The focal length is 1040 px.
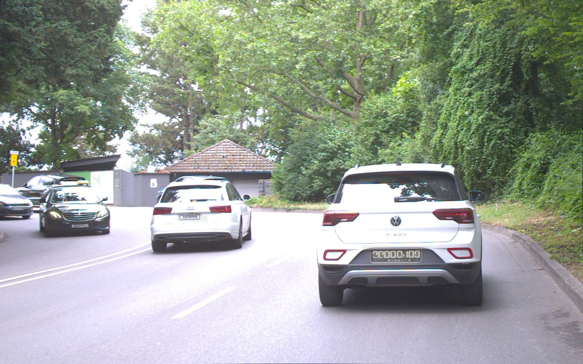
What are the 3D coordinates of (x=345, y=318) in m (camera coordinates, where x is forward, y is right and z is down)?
(10.57, 0.56, 1.42)

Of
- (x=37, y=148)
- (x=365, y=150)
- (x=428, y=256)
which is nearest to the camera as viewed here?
(x=428, y=256)

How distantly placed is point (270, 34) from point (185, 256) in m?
23.5

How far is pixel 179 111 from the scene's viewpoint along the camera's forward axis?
233 feet

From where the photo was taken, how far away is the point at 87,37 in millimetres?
27631

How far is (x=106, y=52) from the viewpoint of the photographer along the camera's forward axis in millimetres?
26798

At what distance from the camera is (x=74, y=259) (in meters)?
20.1

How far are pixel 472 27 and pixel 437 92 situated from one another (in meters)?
2.59

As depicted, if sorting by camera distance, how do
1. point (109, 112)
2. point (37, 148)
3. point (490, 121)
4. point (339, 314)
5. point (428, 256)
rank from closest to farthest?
1. point (428, 256)
2. point (339, 314)
3. point (490, 121)
4. point (109, 112)
5. point (37, 148)

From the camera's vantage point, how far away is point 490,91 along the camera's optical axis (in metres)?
30.0

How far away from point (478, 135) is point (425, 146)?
17.0 ft

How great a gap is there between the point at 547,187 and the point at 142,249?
35.1 feet

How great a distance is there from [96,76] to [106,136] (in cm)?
4187

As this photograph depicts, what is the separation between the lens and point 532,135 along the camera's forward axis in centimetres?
2930

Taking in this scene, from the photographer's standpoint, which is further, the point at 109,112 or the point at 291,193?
the point at 109,112

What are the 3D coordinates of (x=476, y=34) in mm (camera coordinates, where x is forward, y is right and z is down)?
(30763, 5533, -4242)

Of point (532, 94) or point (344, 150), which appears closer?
point (532, 94)

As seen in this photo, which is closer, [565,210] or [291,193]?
[565,210]

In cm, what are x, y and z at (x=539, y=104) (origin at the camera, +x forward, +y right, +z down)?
(2934, 705, -207)

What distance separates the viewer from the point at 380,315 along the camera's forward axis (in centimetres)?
1079

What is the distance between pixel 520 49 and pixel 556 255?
47.6 ft

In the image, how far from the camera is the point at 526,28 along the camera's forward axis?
29.1m

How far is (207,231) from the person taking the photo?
794 inches
